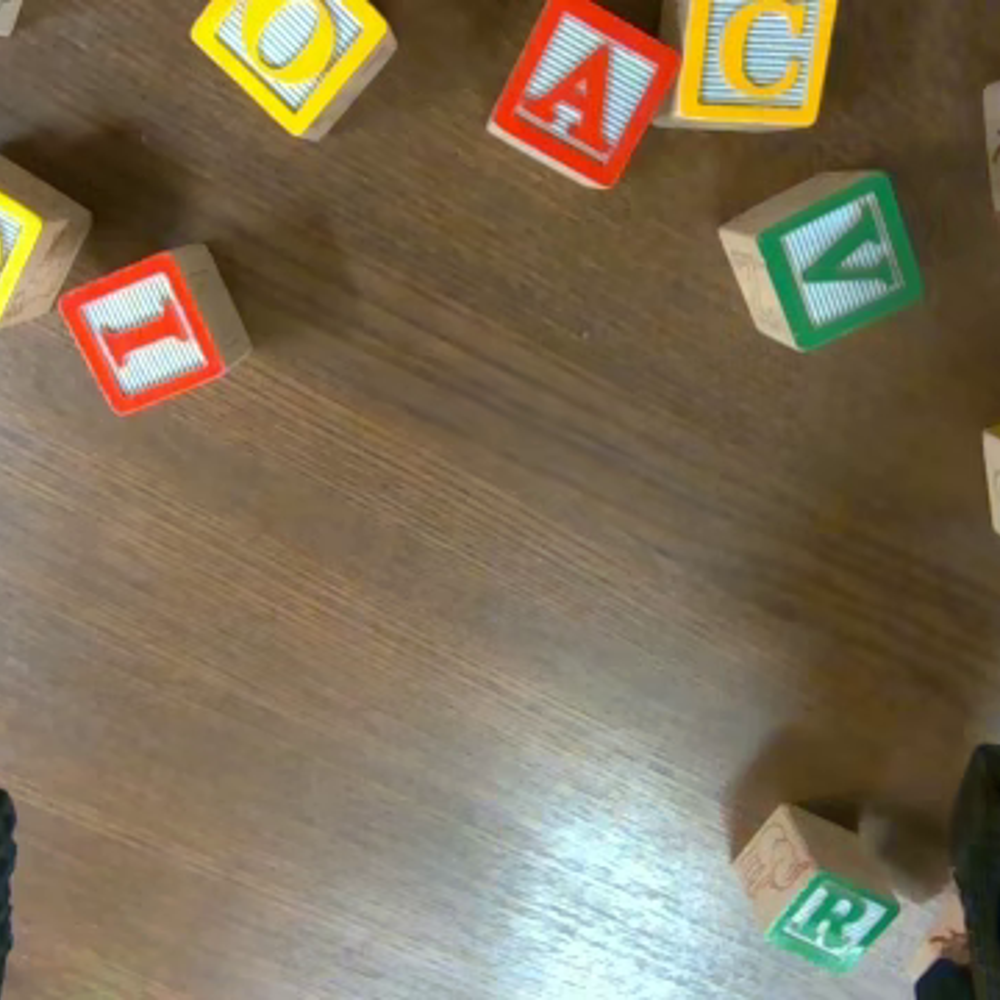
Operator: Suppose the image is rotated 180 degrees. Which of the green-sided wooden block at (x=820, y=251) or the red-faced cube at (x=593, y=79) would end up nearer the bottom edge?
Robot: the red-faced cube
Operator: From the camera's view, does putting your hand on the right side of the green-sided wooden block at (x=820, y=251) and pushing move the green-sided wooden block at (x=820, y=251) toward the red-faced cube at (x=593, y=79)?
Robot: yes
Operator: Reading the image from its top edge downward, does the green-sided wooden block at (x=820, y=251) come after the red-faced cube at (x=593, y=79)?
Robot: yes
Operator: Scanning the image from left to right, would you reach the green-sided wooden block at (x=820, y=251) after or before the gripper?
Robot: after
